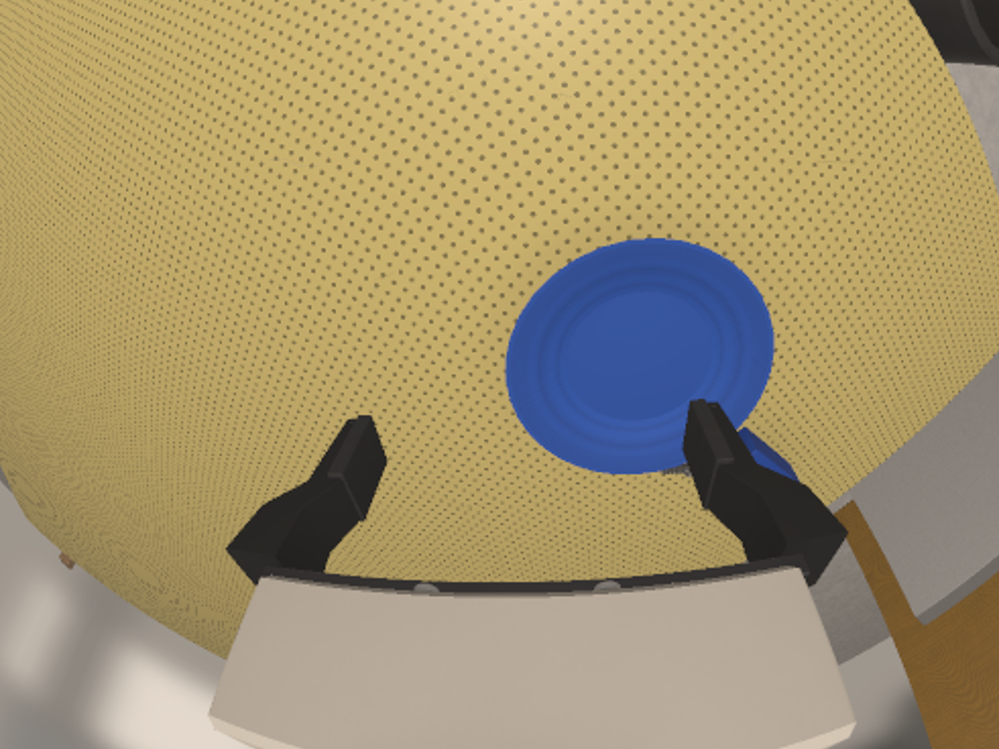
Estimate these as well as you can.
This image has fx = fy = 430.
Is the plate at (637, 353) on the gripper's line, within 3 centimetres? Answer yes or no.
no
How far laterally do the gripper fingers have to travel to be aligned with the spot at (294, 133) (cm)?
13.7 centimetres left
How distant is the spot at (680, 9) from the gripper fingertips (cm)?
22.1 centimetres
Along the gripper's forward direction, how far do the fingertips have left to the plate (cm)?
13.4 centimetres
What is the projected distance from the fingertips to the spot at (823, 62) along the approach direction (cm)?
13.4 centimetres
